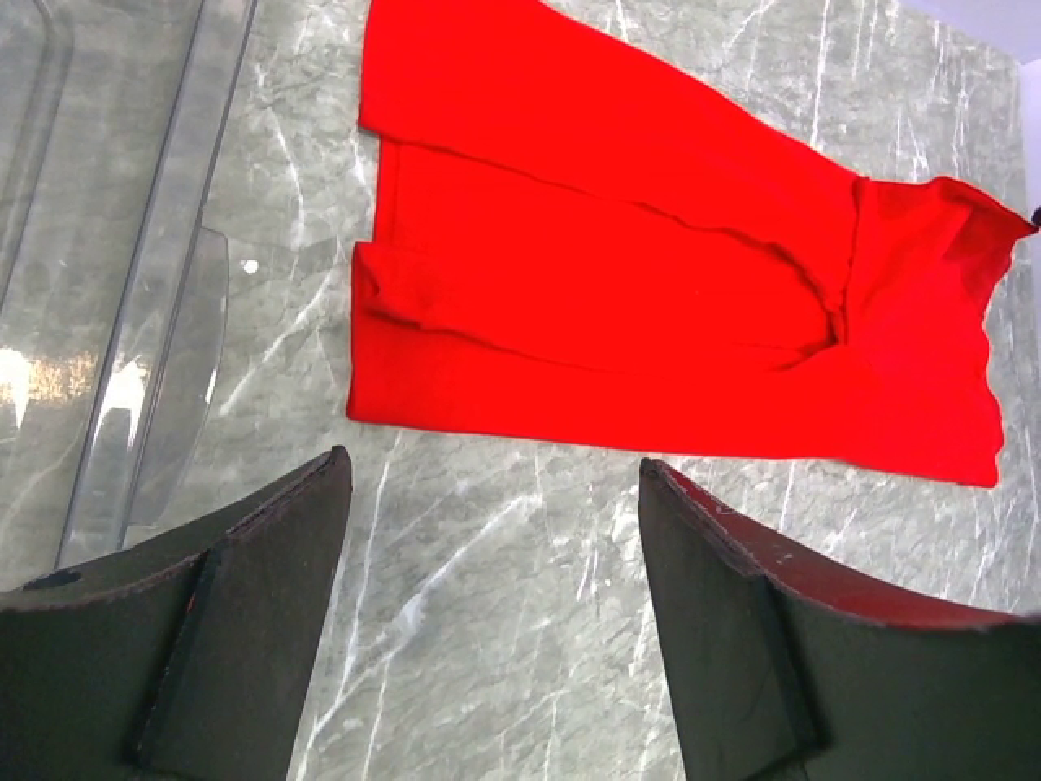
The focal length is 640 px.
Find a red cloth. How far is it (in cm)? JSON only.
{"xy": [609, 261], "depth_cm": 37.8}
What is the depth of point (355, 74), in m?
0.311
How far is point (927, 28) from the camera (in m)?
0.585
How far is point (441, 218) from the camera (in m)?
0.327
